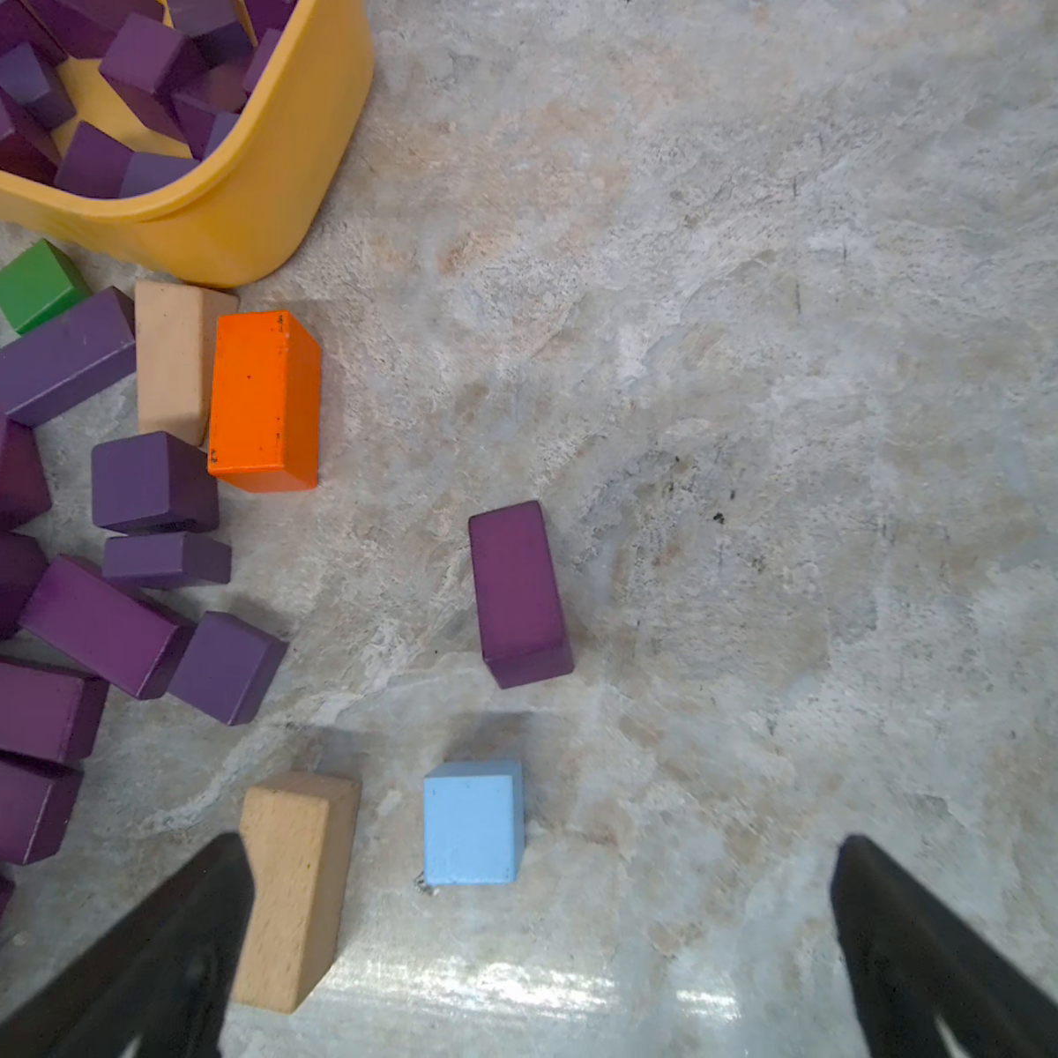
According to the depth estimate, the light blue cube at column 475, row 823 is 21 cm from the camera.
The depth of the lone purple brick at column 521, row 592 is 23 cm.
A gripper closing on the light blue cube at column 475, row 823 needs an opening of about 3 cm.
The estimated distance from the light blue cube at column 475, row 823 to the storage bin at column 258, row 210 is 23 cm.
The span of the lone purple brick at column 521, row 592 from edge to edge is 3 cm.
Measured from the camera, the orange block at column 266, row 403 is 24 cm away.
